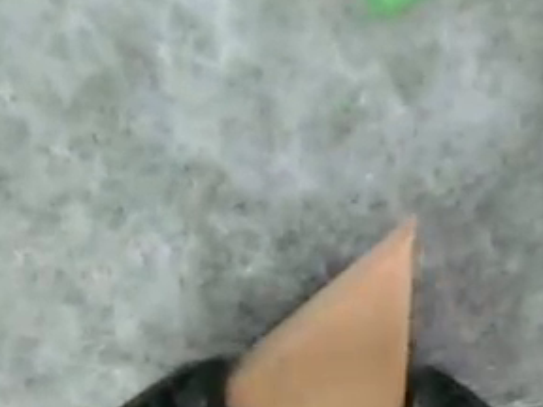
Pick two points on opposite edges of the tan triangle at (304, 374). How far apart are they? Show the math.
Actual size ≈ 2.3 cm
Opposite edges: (234, 370), (406, 382)
Size in the image = √((406 - 234)² + (382 - 370)²) = 172 px
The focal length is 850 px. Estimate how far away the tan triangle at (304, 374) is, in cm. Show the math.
Distance from the camera = focal length · actual size / size in the image = 850 · 2.3 / 172 = 11.4 cm
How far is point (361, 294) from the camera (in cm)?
10.8
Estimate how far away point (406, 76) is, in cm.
11.0
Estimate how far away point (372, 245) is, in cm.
11.4
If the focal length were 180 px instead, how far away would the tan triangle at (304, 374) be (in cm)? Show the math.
Distance from the camera = focal length · actual size / size in the image = 180 · 2.3 / 172 = 2.4 cm
